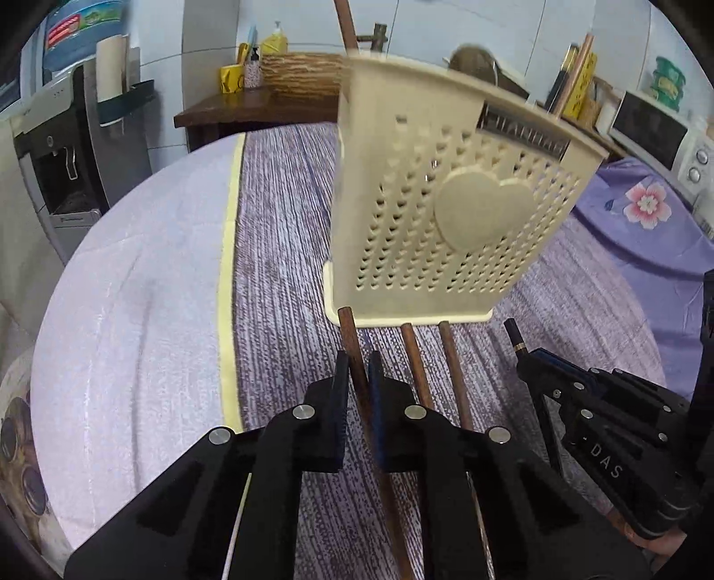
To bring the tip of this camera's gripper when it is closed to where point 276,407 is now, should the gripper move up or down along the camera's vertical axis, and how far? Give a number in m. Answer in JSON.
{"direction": "down", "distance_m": 0.031}

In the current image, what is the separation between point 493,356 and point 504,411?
0.142ft

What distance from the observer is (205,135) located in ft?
1.917

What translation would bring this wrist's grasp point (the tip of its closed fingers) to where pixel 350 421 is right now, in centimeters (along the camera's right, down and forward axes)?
(-0.3, 3.9, 0.9)

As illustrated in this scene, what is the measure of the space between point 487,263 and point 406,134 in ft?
0.321

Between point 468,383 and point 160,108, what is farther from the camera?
point 160,108

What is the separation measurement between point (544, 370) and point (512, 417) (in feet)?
0.145

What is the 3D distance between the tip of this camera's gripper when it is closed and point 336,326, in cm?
5.1

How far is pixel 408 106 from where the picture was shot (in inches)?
3.02

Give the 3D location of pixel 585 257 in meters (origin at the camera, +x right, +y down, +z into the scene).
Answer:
(0.344, -0.046, 0.307)

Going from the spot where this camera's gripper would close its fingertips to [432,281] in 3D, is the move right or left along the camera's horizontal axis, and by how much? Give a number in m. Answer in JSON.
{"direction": "right", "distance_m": 0.045}

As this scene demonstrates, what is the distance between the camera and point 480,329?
195mm

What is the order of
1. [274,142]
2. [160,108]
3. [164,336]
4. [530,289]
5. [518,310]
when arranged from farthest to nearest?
[160,108], [274,142], [530,289], [518,310], [164,336]

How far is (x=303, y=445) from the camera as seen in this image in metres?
0.069

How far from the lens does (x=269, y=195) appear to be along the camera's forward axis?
0.266 metres

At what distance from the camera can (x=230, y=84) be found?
0.666 m

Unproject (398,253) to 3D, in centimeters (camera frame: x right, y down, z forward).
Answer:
(2.1, -1.7, 13.6)

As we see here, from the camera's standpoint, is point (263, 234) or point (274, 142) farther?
point (274, 142)

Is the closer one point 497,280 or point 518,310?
point 497,280

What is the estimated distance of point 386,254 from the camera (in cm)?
13.5

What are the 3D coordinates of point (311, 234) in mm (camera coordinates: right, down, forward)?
(-39, -46, 231)

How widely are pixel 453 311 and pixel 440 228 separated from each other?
83 mm

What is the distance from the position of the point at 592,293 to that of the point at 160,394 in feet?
1.441

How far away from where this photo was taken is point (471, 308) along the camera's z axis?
0.186 metres

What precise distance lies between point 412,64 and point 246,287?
0.563 ft

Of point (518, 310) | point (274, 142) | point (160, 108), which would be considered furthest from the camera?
point (160, 108)

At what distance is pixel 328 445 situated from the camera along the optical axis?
0.068 metres
